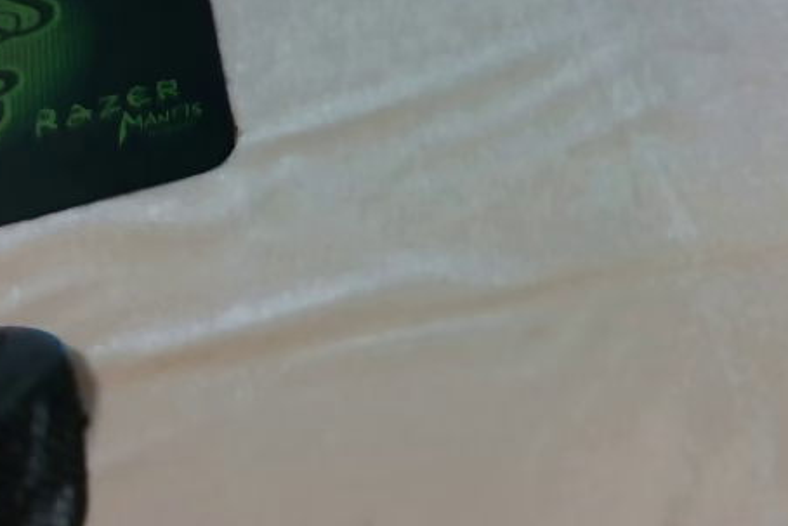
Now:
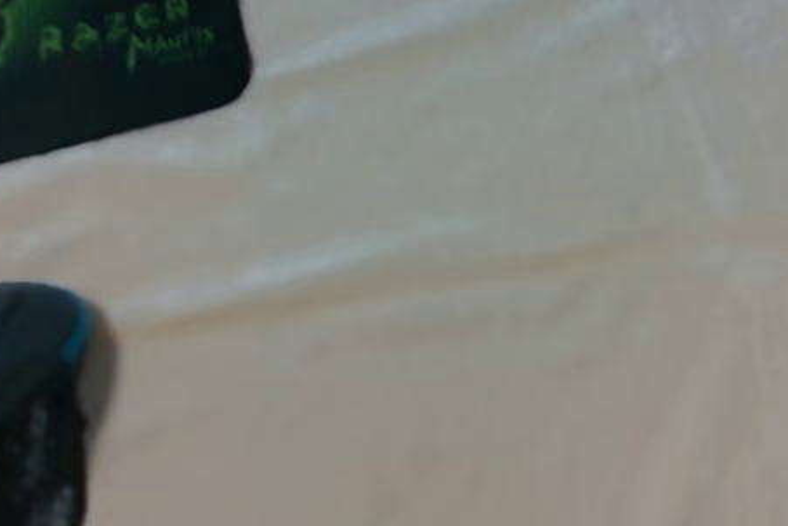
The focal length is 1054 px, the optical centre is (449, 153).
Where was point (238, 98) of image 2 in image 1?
[223, 163]
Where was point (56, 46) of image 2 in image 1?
[51, 124]
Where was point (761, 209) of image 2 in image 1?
[724, 242]
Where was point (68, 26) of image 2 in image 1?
[64, 108]
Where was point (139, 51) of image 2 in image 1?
[130, 126]
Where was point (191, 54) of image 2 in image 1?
[180, 127]
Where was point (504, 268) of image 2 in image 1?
[478, 303]
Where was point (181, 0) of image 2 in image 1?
[171, 82]
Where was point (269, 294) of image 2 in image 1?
[248, 335]
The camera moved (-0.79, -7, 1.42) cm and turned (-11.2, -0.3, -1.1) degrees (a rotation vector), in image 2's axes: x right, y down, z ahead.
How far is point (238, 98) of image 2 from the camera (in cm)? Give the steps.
Match in image 1: (223, 163)
Lens distortion: small
With the camera's turn undone = (223, 163) rotated by (11.2, 0.3, 1.1) degrees = (227, -50)
Disparity in y = -50 - 98 = -148 px
Pixels from centre = -50 - 153 = -203 px
Depth = (focal length * move down - pixels from centre * move ahead) / disparity = (1054 * (-7) - (-203) * 1.42) / (-148) = (-7378 - (-288.26)) / (-148) = -7089.74 / (-148) = 47.9 cm
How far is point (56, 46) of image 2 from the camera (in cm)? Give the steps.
Match in image 1: (51, 124)
Lens distortion: small
With the camera's turn undone = (51, 124) rotated by (11.2, 0.3, 1.1) degrees = (50, -94)
Disparity in y = -94 - 46 = -140 px
Pixels from centre = -94 - 153 = -247 px
Depth = (focal length * move down - pixels from centre * move ahead) / disparity = (1054 * (-7) - (-247) * 1.42) / (-140) = (-7378 - (-350.74)) / (-140) = -7027.26 / (-140) = 50.2 cm
